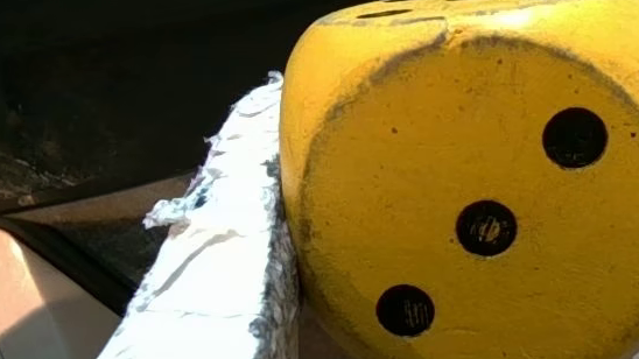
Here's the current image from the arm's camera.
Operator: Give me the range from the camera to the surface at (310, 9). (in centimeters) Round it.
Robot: 30 cm
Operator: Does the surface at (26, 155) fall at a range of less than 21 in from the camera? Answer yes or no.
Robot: yes
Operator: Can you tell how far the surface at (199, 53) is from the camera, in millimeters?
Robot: 299 mm
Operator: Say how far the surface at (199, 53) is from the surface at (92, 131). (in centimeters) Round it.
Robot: 5 cm
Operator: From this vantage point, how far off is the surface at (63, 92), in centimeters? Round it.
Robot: 30 cm
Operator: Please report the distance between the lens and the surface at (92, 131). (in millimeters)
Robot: 303 mm
